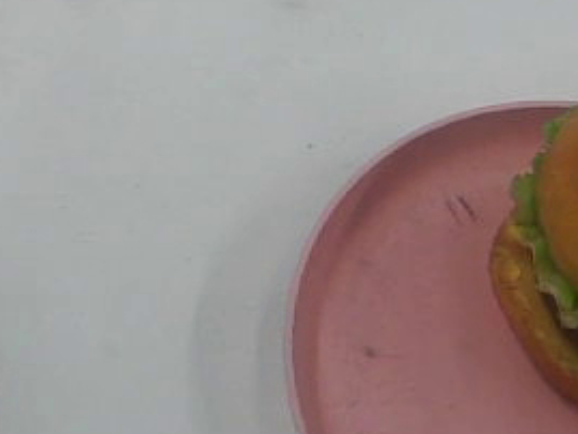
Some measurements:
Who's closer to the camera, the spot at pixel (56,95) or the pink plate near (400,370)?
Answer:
The pink plate near (400,370)
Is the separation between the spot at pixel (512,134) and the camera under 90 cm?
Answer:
Yes
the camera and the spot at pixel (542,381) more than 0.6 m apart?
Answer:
No
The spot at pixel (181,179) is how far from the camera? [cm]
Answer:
Approximately 43.9 cm
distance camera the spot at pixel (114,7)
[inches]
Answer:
Approximately 19.6 in
